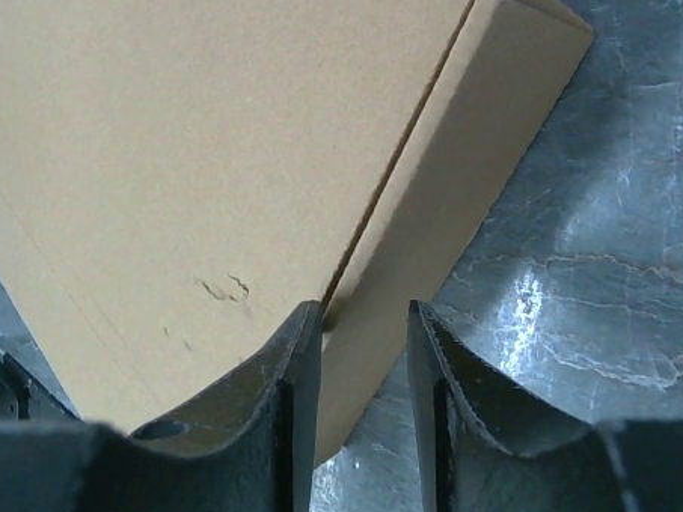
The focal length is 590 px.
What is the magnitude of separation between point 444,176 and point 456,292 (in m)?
0.063

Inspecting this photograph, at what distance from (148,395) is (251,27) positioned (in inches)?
5.39

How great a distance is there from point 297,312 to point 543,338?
0.086 meters

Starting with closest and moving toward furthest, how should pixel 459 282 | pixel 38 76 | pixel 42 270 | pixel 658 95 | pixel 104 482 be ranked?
pixel 104 482, pixel 658 95, pixel 459 282, pixel 38 76, pixel 42 270

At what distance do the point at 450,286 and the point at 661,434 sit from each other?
16.8 centimetres

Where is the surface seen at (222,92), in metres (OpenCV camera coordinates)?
(-0.034, -0.047, 0.170)

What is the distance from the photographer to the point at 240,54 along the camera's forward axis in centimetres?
16.2

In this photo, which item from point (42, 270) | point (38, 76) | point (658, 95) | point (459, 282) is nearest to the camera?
point (658, 95)

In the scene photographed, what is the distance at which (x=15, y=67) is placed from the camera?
257mm

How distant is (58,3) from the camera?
0.736 feet

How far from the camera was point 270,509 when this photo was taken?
7.6cm

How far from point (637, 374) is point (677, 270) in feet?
0.105

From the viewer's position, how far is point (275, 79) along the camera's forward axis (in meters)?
0.155

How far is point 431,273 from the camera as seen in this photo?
7.17 inches

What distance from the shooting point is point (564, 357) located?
0.579ft

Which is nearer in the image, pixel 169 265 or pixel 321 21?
pixel 321 21

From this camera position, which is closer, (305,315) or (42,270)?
(305,315)

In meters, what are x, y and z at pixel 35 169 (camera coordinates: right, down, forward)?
(-0.131, -0.037, 0.258)

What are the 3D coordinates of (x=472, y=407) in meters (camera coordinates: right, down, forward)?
(0.018, 0.021, 0.082)

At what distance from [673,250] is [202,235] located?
136 mm

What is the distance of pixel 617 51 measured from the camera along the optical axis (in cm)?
15.5

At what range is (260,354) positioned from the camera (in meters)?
0.109

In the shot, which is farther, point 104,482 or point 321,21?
point 321,21
